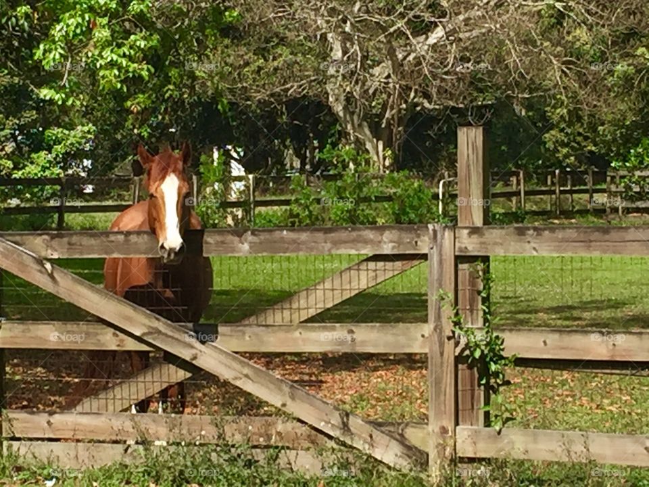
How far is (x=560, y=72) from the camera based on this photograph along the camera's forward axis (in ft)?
114

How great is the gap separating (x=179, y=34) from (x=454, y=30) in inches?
675

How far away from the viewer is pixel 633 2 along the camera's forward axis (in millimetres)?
33156

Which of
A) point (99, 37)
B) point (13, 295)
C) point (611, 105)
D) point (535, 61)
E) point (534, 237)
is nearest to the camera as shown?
point (534, 237)

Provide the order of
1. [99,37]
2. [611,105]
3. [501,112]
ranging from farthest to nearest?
[501,112], [611,105], [99,37]

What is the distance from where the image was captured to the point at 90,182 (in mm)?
36344

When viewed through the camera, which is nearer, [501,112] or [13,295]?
[13,295]

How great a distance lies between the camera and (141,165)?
938cm

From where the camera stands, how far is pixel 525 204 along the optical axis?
44.4m

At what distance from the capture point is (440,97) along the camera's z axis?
37031 millimetres

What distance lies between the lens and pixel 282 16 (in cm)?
3503

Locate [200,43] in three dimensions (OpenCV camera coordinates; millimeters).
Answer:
(-2098, -3378, 20344)

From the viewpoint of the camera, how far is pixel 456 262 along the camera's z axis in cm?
755

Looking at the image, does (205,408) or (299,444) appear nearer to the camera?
(299,444)

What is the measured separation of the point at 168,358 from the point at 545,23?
100ft

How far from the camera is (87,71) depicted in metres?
22.8

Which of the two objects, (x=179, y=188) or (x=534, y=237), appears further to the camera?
(x=179, y=188)

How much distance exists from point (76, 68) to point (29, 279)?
1094cm

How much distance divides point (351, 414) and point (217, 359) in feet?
3.14

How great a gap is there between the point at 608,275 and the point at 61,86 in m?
12.3

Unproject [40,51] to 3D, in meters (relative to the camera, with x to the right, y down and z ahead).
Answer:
(-3.55, -2.40, 15.04)

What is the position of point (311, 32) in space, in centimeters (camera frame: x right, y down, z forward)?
(-39, -617, 3525)

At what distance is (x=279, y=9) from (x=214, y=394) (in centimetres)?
2366
